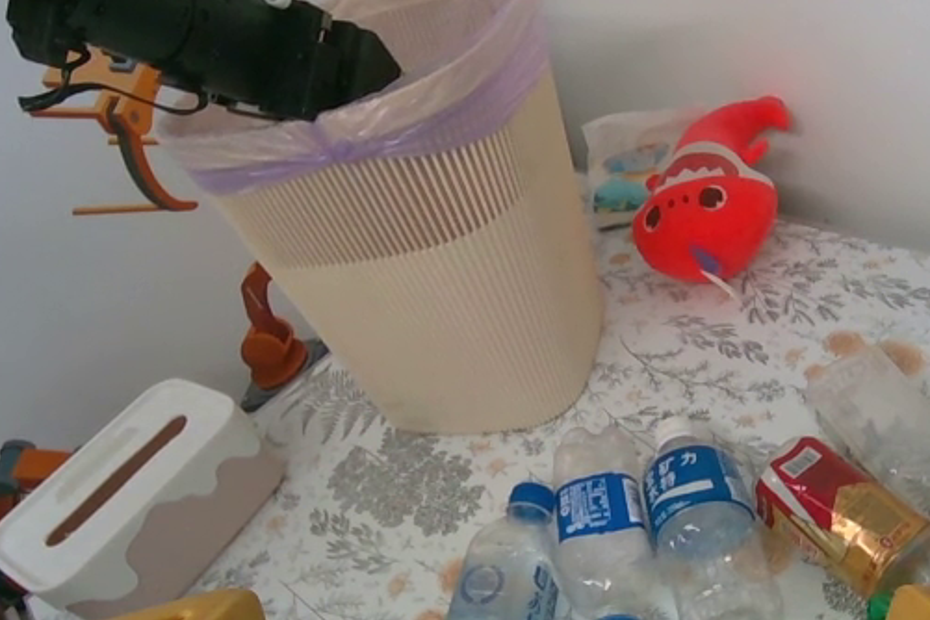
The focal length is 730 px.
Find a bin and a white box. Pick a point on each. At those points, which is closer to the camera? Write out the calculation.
Bin: at (422, 286), depth ≈ 47.3 cm
White box: at (116, 490), depth ≈ 56.6 cm
Comparison: 47.3 < 56.6
Answer: bin
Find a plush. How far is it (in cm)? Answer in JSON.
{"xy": [710, 193], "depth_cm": 62.7}
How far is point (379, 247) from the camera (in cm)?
44.7
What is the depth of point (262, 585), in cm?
56.6
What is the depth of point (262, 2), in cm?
38.1
